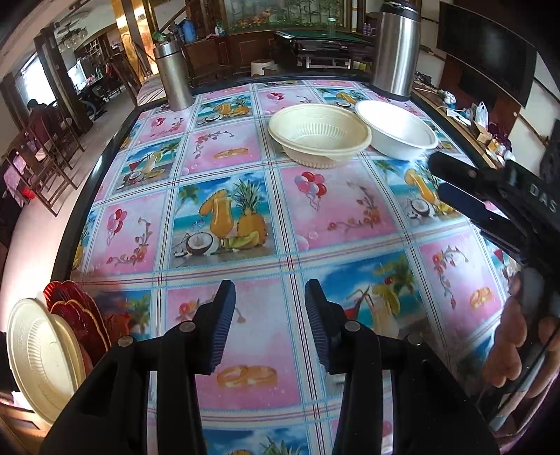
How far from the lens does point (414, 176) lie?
0.875 ft

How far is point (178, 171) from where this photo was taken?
0.301 m

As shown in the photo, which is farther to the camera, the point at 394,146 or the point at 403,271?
the point at 394,146

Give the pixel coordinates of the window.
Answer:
(42, 81)

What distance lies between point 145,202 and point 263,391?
282 millimetres

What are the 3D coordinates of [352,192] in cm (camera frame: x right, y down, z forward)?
(10.5, -4.6, 25.4)

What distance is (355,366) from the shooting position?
0.180 ft

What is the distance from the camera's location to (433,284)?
18.3cm

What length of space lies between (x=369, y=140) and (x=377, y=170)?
0.056 m

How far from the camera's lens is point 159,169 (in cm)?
31.5

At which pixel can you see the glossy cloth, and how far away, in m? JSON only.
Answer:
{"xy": [335, 209], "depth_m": 0.242}

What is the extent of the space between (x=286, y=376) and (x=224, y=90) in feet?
1.950

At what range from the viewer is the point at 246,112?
0.388 m

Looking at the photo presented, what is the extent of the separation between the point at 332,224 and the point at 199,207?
16.2cm

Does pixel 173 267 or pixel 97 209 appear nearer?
pixel 173 267

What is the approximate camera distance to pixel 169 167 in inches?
12.25

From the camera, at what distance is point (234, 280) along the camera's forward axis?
20.7 centimetres

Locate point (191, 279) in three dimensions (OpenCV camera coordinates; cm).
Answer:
(-8.1, 5.2, 21.0)

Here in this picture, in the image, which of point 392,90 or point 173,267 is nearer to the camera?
point 173,267
